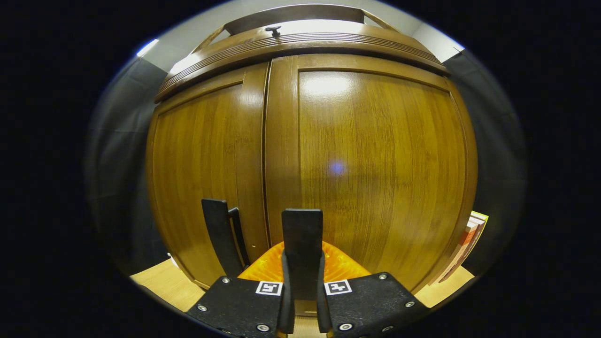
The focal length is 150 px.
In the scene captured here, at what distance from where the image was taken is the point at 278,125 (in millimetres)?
153

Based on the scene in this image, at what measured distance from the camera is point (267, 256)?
0.107 metres

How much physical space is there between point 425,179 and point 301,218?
145 millimetres

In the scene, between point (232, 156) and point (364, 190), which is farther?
point (232, 156)

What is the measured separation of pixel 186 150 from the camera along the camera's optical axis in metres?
0.176

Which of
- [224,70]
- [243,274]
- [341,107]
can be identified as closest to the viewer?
[243,274]

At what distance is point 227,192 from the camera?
0.547 feet

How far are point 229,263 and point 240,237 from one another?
0.143 ft

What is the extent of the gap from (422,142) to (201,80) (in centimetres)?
34.8

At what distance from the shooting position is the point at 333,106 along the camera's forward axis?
0.142 metres

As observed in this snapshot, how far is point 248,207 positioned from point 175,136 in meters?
0.189

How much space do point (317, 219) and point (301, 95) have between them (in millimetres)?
143

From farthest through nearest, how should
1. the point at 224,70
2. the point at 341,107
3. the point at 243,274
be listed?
the point at 224,70 → the point at 341,107 → the point at 243,274

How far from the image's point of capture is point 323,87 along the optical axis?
14.2 cm

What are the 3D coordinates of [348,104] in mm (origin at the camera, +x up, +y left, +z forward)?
(82, -49, 140)

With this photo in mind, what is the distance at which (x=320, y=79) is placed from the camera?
0.141 metres

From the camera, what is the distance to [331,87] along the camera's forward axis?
0.461ft

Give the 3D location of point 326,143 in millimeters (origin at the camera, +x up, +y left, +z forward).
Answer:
(33, -25, 146)

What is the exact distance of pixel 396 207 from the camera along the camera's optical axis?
137 millimetres

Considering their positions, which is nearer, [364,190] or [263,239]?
[364,190]

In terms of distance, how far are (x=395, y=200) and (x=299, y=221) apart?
0.348 feet

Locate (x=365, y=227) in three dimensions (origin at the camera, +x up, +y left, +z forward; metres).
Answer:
(-0.069, -0.069, 0.144)
